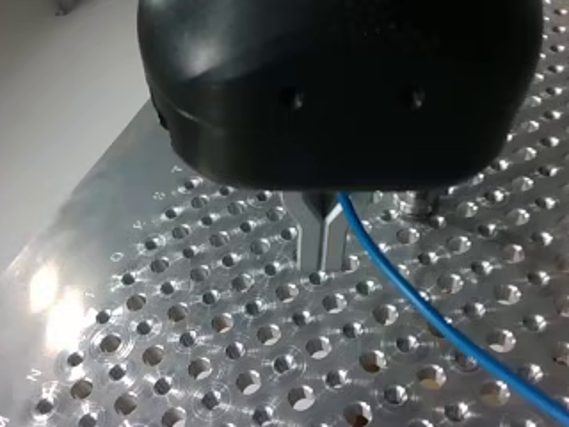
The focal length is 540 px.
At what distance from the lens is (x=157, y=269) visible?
0.780 feet

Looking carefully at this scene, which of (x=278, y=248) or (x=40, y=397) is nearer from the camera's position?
(x=40, y=397)

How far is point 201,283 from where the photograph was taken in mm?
227

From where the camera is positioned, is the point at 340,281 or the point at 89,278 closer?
the point at 340,281

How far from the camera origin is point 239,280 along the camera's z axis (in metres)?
0.226

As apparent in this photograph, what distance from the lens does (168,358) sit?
8.08 inches

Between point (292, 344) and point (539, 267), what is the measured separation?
98mm

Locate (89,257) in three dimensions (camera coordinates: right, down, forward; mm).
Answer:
(-89, 20, 247)

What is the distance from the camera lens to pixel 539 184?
23.4 centimetres

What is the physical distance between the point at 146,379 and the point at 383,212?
0.392ft

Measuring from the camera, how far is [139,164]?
0.945 ft

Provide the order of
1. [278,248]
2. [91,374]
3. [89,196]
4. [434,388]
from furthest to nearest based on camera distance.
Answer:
[89,196], [278,248], [91,374], [434,388]

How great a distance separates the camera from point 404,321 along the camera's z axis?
7.87 inches

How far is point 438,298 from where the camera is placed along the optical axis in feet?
0.669

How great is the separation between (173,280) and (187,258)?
0.040ft

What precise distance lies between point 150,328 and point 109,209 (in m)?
0.078

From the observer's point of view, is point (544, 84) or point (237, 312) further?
point (544, 84)

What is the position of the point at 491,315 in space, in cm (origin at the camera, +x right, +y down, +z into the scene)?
(7.5, 3.7, 19.6)

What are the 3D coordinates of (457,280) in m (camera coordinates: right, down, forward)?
(0.067, 0.026, 0.208)

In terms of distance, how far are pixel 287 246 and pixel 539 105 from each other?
0.477 feet

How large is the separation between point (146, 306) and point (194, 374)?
40 mm

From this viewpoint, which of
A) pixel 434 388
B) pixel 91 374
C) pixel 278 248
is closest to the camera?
pixel 434 388

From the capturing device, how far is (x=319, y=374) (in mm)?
191
